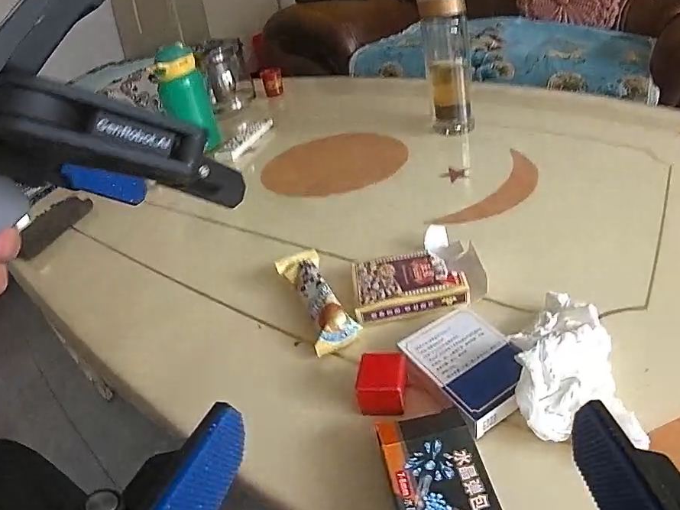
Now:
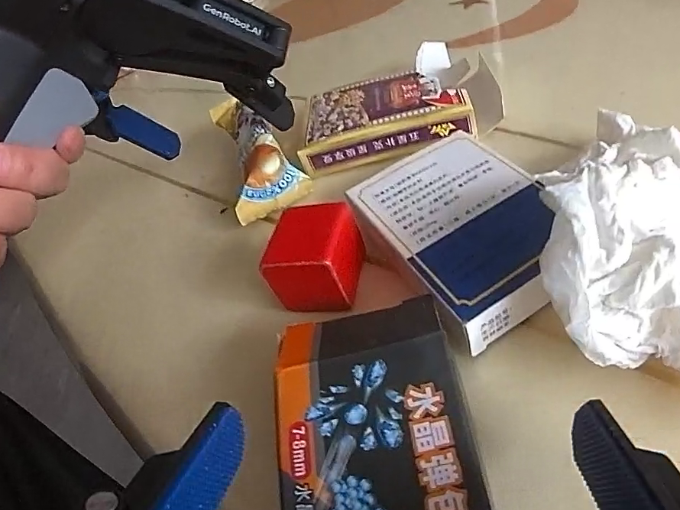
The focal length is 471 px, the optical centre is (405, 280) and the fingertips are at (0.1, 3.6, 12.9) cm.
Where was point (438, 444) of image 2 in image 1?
[471, 475]
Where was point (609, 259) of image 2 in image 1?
[548, 389]
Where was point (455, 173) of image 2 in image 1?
[462, 336]
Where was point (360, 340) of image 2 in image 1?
[425, 430]
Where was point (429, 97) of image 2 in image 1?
[439, 277]
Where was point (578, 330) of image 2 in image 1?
[533, 423]
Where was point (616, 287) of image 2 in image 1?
[552, 402]
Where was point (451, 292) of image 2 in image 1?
[467, 405]
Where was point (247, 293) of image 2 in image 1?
[332, 403]
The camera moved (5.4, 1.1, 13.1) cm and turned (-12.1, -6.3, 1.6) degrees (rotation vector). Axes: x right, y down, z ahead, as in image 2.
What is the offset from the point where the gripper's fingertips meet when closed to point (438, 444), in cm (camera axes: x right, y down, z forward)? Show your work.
Match in image 1: (471, 475)
Lens distortion: large, but it has little effect on this depth
Without the rotation = (471, 475) rotated by (12.1, 6.3, -1.6) degrees = (523, 367)
Shift in x = 523 - 438 = 85 px
Pixels from centre = 523 - 405 = 118 px
Depth = (focal length · move right - pixels from centre · move ahead) / shift = (471 · 5.4 - 118 · 13.1) / 85 = (2543.4 - 1545.8) / 85 = 997.6 / 85 = 11.7 cm
Right of the camera ≈ 0.8 cm
Down from the camera ≈ 4.2 cm
Offset = (right, down, depth) - fingertips = (0.8, 4.2, 11.7) - (0.1, 3.6, 12.9) = (0.7, 0.6, -1.2) cm
If I closed now, would that point be between the fingertips? yes
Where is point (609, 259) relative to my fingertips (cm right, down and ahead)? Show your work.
Match in image 1: (548, 389)
Lens distortion: too large to triangulate
Depth by eye ≈ 11.7 cm
Right of the camera ≈ 5.4 cm
Down from the camera ≈ -0.6 cm
Offset = (right, down, depth) - fingertips = (5.4, -0.6, 11.7) - (0.1, 3.6, 12.9) = (5.3, -4.2, -1.2) cm
If I closed now, would that point be between the fingertips? no
